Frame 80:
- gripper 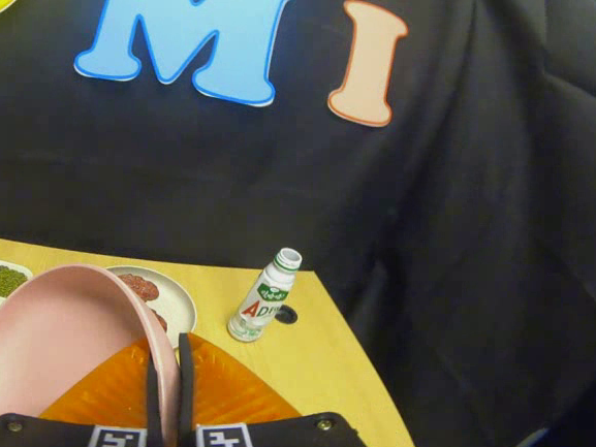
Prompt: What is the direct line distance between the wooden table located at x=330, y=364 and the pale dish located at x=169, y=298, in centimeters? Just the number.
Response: 30.9

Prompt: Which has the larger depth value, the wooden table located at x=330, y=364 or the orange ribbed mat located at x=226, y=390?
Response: wooden table

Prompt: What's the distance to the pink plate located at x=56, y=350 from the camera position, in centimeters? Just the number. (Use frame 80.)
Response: 16.3

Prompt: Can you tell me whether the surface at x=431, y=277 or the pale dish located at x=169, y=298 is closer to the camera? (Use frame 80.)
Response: pale dish located at x=169, y=298

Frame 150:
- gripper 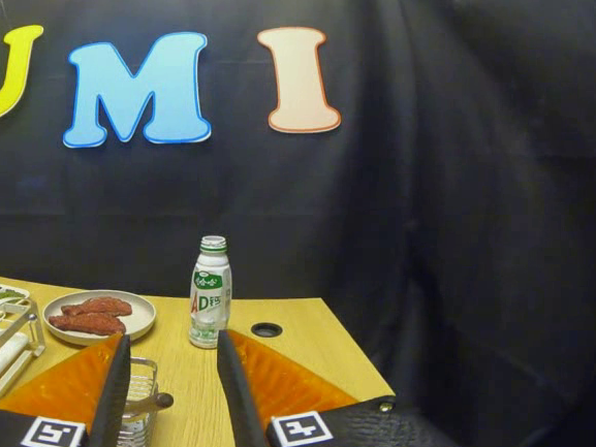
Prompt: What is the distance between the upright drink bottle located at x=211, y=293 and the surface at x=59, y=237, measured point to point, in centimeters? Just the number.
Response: 43.0

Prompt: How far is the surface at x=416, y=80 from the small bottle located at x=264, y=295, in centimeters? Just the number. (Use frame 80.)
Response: 61.7

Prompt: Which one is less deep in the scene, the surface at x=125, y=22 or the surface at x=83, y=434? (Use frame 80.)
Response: surface at x=83, y=434

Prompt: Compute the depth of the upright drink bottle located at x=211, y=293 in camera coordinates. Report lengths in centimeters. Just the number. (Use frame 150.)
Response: 44.5

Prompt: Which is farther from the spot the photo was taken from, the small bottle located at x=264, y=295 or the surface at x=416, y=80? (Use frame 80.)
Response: surface at x=416, y=80

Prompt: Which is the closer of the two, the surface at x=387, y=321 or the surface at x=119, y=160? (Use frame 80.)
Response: surface at x=119, y=160

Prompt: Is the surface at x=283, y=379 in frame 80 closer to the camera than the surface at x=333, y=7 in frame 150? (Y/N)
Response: Y.

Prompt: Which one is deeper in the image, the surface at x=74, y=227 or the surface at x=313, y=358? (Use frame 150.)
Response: surface at x=74, y=227

